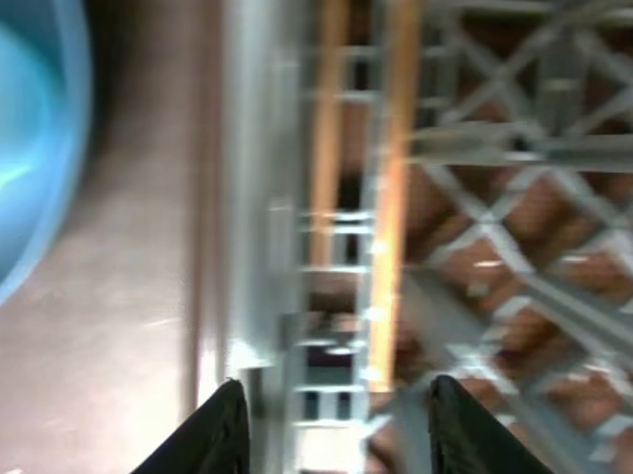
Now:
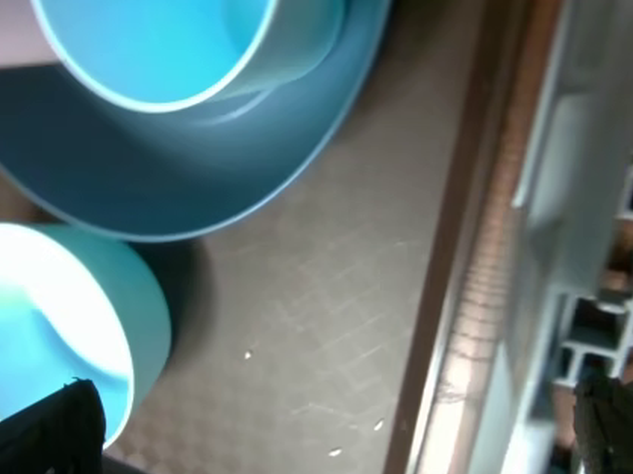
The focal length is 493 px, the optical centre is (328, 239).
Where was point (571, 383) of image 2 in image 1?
[321, 421]
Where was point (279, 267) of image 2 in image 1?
[31, 369]
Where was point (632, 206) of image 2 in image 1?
[340, 260]
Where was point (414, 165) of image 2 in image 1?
[155, 247]
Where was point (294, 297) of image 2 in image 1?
[53, 398]
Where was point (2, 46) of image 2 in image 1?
out of view
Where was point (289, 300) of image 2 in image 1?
[49, 402]
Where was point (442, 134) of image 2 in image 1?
[177, 214]
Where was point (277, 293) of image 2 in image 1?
[33, 397]
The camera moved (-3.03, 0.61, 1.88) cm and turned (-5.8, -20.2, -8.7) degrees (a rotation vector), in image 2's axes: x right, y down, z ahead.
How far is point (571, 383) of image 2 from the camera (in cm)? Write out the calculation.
In image 1: (321, 421)
Lens distortion: small
Corrected for the turn = (321, 421) rotated by (5.8, 20.2, 8.7) degrees = (473, 384)
Disparity in x = 473 − 571 = -98 px
Pixels from centre = 473 − 328 = 145 px
Depth = (focal length × move right − pixels from centre × move ahead) ÷ disparity = (493 × (-3.03) − 145 × 1.88) ÷ (-98) = (-1493.79 − 272.6) ÷ (-98) = -1766.39 ÷ (-98) = 18.0 cm
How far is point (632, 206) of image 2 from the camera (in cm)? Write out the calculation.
In image 1: (340, 260)
Lens distortion: small
Corrected for the turn = (340, 260) rotated by (5.8, 20.2, 8.7) degrees = (523, 225)
Disparity in x = 523 − 632 = -109 px
Pixels from centre = 523 − 328 = 195 px
Depth = (focal length × move right − pixels from centre × move ahead) ÷ disparity = (493 × (-3.03) − 195 × 1.88) ÷ (-109) = (-1493.79 − 366.6) ÷ (-109) = -1860.39 ÷ (-109) = 17.1 cm
